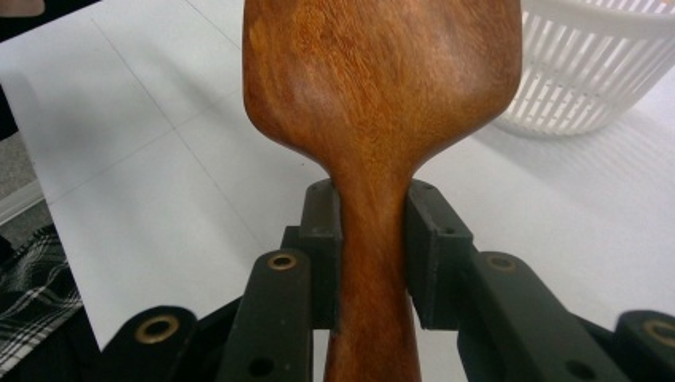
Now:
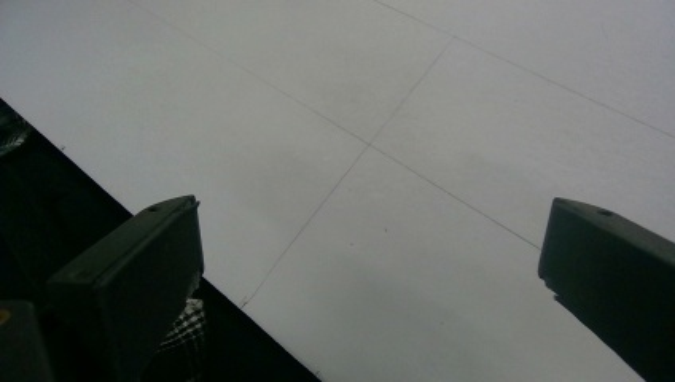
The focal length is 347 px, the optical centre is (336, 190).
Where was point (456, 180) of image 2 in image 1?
out of view
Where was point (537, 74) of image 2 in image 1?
out of view
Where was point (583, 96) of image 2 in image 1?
out of view
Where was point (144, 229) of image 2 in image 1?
on the gripper
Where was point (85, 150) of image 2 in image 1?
out of view
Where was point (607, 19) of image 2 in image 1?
out of view
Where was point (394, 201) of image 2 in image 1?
out of view
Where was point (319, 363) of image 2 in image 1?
out of view
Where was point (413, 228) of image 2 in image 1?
out of view
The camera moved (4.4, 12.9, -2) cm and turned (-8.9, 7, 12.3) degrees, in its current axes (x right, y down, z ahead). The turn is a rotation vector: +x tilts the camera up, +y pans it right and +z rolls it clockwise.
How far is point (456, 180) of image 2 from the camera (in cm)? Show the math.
Same point in image 1: out of view, so can't triangulate
Depth by eye ≈ 18.4 cm
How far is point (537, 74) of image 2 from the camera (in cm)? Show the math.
Same point in image 1: out of view, so can't triangulate
Depth by eye ≈ 20.2 cm
